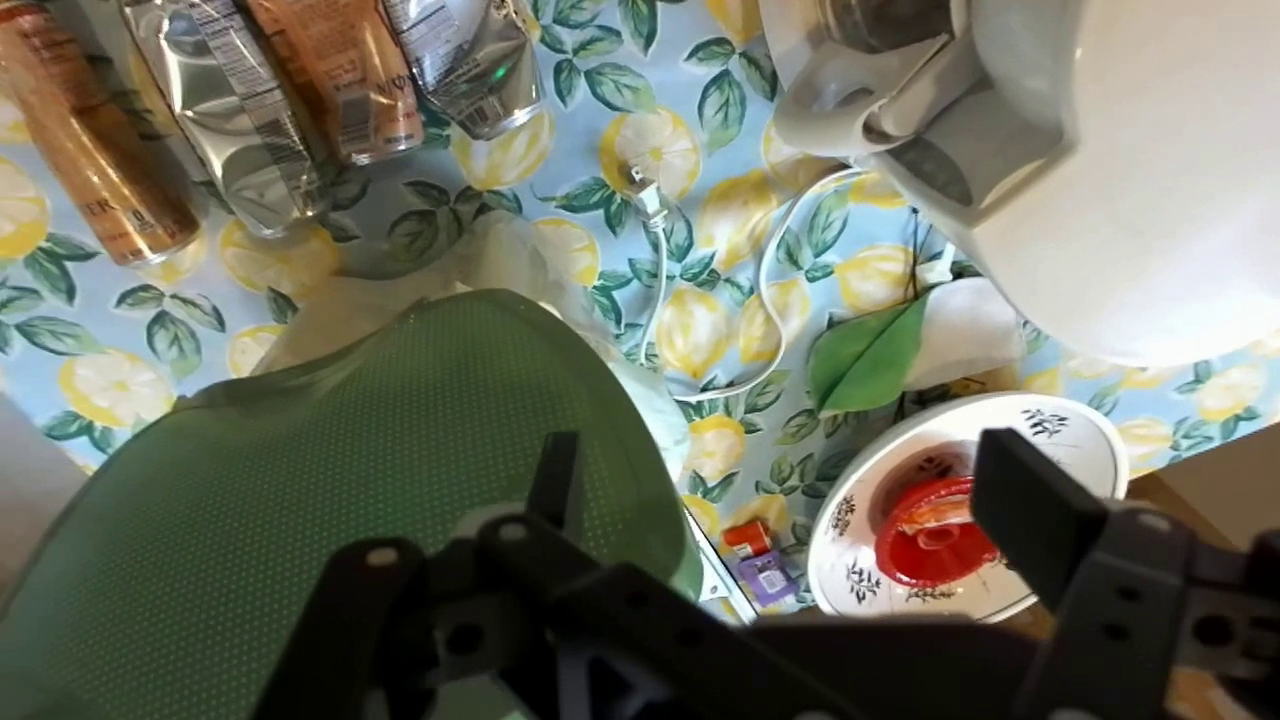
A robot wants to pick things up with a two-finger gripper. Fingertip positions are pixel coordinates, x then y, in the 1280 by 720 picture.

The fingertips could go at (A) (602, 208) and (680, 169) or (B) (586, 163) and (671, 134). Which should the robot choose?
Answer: A

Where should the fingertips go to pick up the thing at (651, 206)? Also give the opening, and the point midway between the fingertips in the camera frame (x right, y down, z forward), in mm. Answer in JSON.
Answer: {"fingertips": [[608, 217], [688, 184]], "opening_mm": 67, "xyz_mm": [2, -128, 570]}

